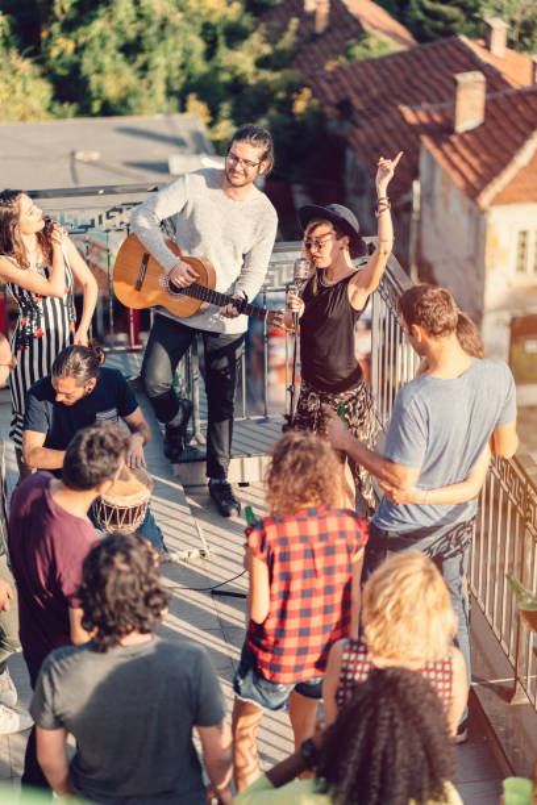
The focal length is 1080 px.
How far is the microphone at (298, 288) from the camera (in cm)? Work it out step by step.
Edges: (302, 256), (298, 331)
Real size parallel to the image plane ≈ 35.6 cm
Size in pixels = √((302 - 298)² + (331 - 256)²) = 75 px
Distance = focal length × real size / size in pixels = 1080 × 35.6 / 75 = 512.6 cm
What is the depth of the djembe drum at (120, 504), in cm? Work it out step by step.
Edges: (124, 466), (124, 533)
Real size parallel to the image plane ≈ 30.0 cm
Size in pixels = 533 - 466 = 67 px
Distance = focal length × real size / size in pixels = 1080 × 30.0 / 67 = 483.6 cm
